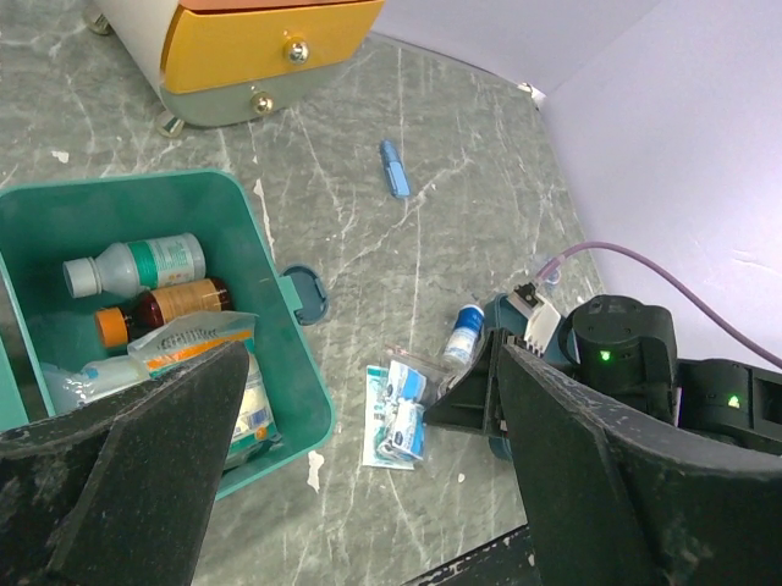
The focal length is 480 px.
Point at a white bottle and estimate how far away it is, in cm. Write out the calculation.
Location: (128, 269)
Edge pixels: (128, 243), (141, 291)
Size in the image = √((141 − 128)² + (291 − 243)²) = 50 px
Real size ≈ 4.0 cm
Distance = focal length × real size ÷ size in the image = 480 × 4.0 ÷ 50 = 38.4 cm
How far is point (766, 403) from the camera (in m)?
0.356
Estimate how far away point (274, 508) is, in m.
0.412
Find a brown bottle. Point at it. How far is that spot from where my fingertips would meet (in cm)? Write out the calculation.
Where the fingertips would meet: at (393, 356), depth ≈ 14.9 cm
Brown bottle: at (124, 324), depth ≈ 36.1 cm
Forward = object depth − fingertip depth = 36.1 − 14.9 = 21.2 cm
Right of the fingertips ≈ -20.3 cm
Down from the fingertips ≈ 0.2 cm
Straight-line distance = √(forward² + right² + down²) = √(21.2² + (-20.3)² + 0.2²) = 29.4 cm
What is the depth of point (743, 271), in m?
0.717
